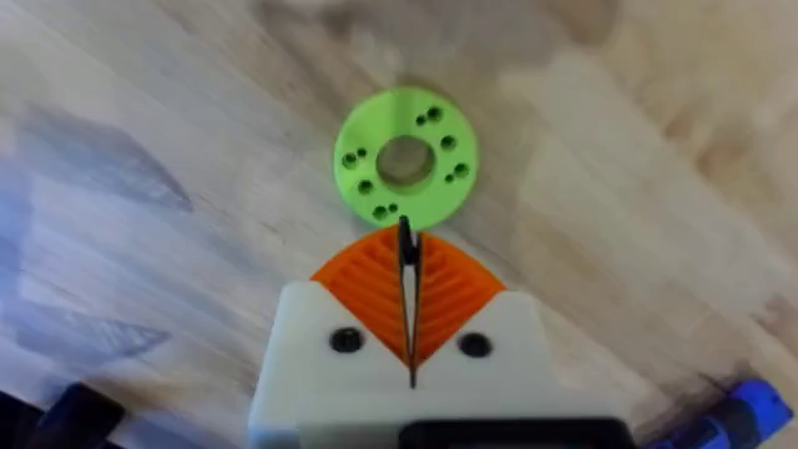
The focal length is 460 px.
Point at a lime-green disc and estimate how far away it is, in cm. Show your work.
Location: (405, 112)
Edges: (334, 158), (478, 158)
Apparent size = 478 − 334 = 144 px
True size ≈ 8.7 cm
Depth = focal length × true size ÷ apparent size = 460 × 8.7 ÷ 144 = 27.8 cm
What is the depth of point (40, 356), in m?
0.339
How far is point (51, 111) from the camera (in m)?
0.272
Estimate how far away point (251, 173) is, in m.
0.295
